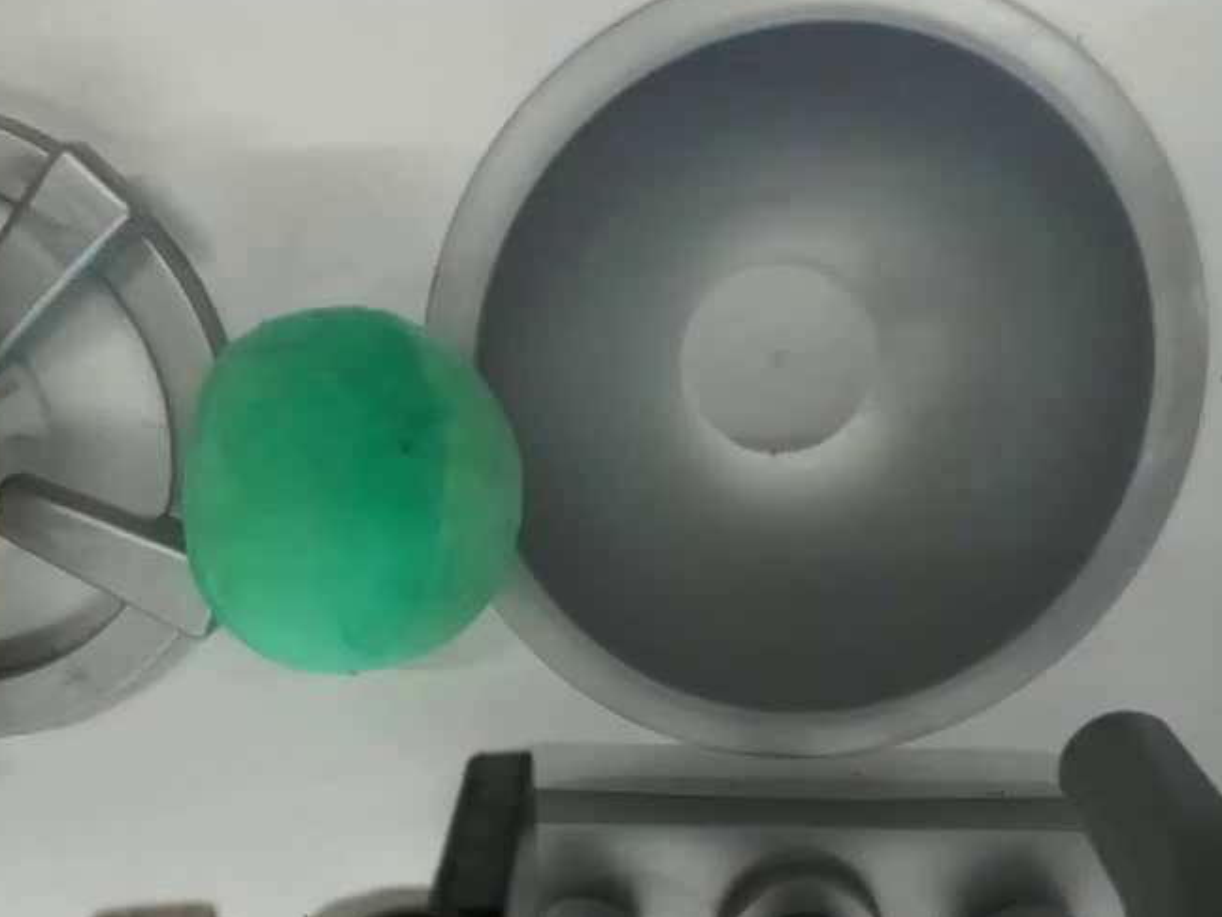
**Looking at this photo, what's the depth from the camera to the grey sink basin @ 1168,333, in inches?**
12.1 inches

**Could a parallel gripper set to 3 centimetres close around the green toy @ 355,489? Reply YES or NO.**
NO

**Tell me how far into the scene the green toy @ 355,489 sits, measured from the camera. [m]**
0.252 metres

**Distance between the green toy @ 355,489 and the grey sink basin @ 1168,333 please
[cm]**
18.2 centimetres

